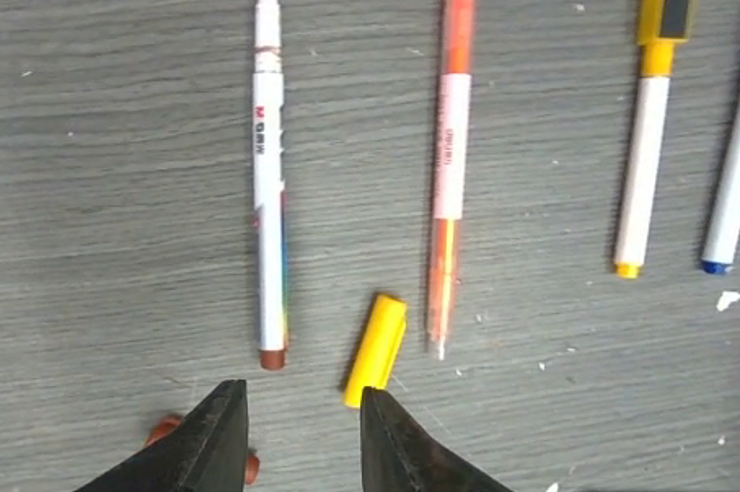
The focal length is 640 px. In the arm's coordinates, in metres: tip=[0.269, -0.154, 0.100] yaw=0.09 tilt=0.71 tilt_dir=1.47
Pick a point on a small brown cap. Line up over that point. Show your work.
Small brown cap: pixel (271, 360)
Spot straight below the gripper: (267, 332)
Gap right in the picture ≈ 0.001 m
Gap up in the picture ≈ -0.010 m
Picture right, in the arm's axes = (cos(yaw), sin(yaw)) = (cos(0.09), sin(0.09)) = (0.996, 0.090)
Picture up, in the arm's axes = (-sin(yaw), cos(yaw)) = (-0.090, 0.996)
Move = gap right × picture right + gap up × picture up = 0.001 × (0.996, 0.090) + (-0.010) × (-0.090, 0.996) = (0.002, -0.010) m
Goal = tip + move = (0.269, -0.154) + (0.002, -0.010) = (0.271, -0.164) m
Distance to move = √(0.002² + (-0.010)²) = 0.010 m
Lined up before moving (within 0.02 m)? 0.010 < 0.02, so yes
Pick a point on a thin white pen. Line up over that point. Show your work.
Thin white pen: pixel (268, 77)
Spot straight below the gripper: (267, 332)
Gap right in the picture ≈ 0.000 m
Gap up in the picture ≈ 0.084 m
Picture right, in the arm's axes = (cos(yaw), sin(yaw)) = (cos(0.09), sin(0.09)) = (0.996, 0.090)
Picture up, in the arm's axes = (-sin(yaw), cos(yaw)) = (-0.090, 0.996)
Move = gap right × picture right + gap up × picture up = 0.000 × (0.996, 0.090) + 0.084 × (-0.090, 0.996) = (-0.008, 0.084) m
Goal = tip + move = (0.269, -0.154) + (-0.008, 0.084) = (0.261, -0.070) m
Distance to move = √((-0.008)² + 0.084²) = 0.084 m
Lined up before moving (within 0.02 m)? 0.084 ≥ 0.02, so no
